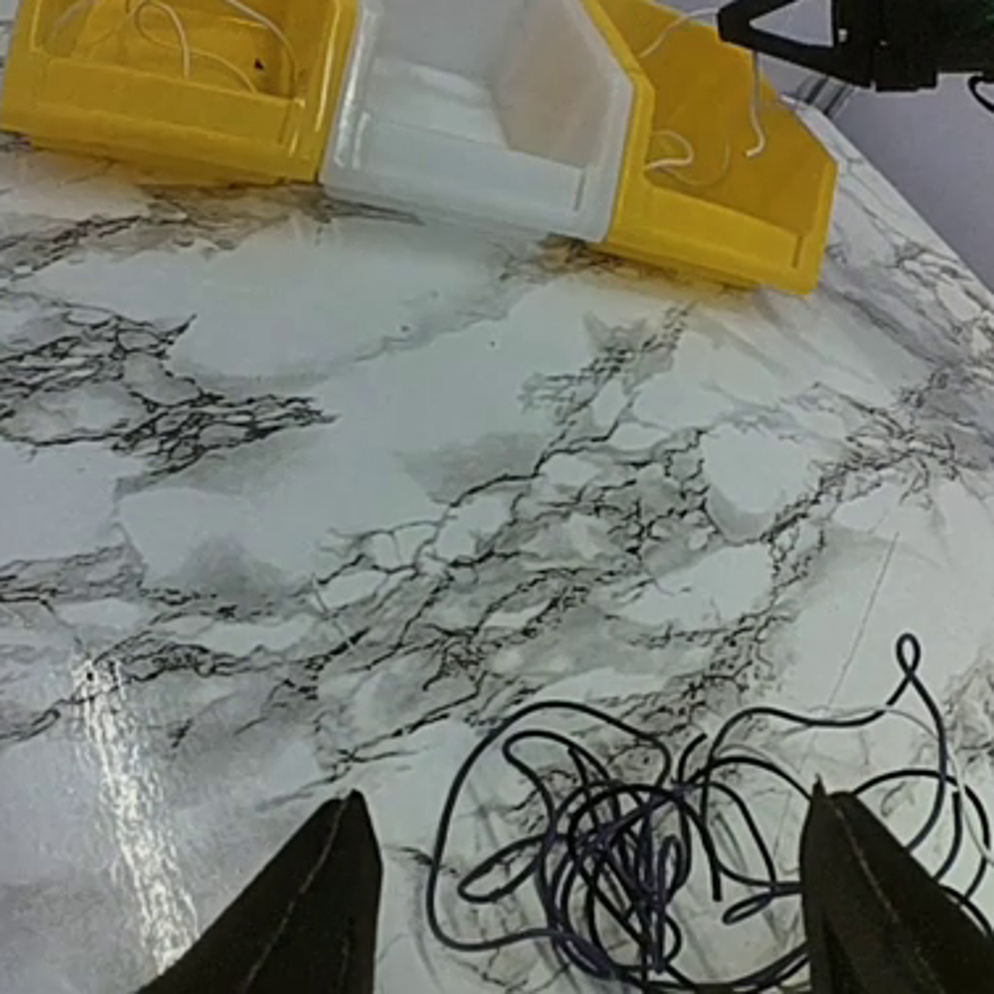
Operator: Do I correct left or right to get aligned with the white plastic bin at (487,93)?
Robot: Left.
Operator: How far do the arm's fingertips sit from the yellow bin at (211,53)? I need it in millimeters. Roughly is fine.
Robot: 393 millimeters.
Operator: How far forward of the tool tip is the white plastic bin at (487,93), along the tool axis? I need it in millimeters. Roughly is fine.
Robot: 426 millimeters.
